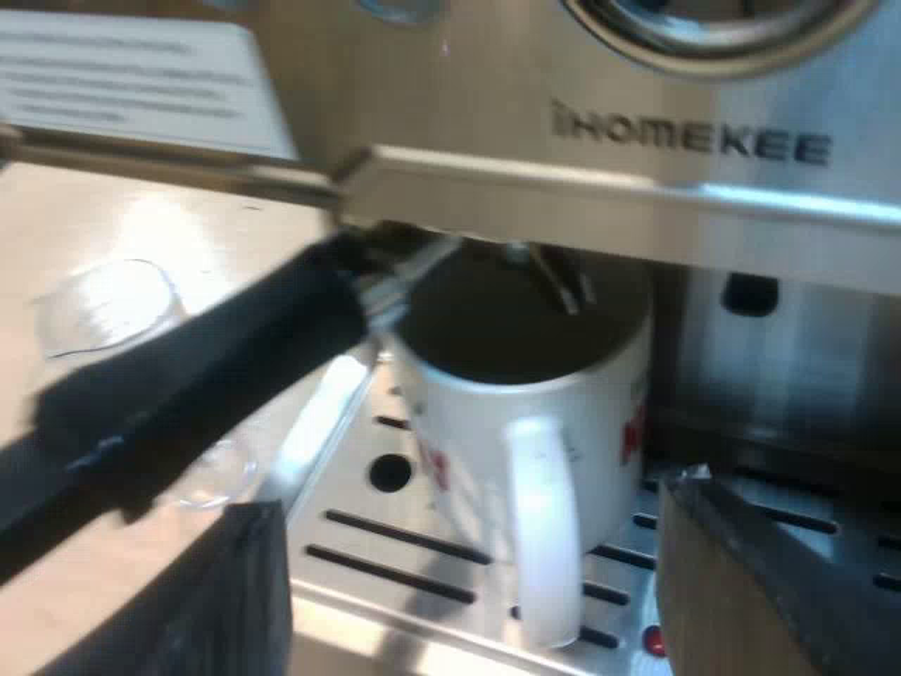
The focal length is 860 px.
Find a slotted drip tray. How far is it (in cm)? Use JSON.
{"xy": [392, 590], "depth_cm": 29.7}
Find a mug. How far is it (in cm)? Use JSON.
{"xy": [527, 428], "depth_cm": 23.6}
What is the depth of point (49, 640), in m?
0.360
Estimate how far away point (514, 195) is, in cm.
14.9
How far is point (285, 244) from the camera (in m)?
0.525
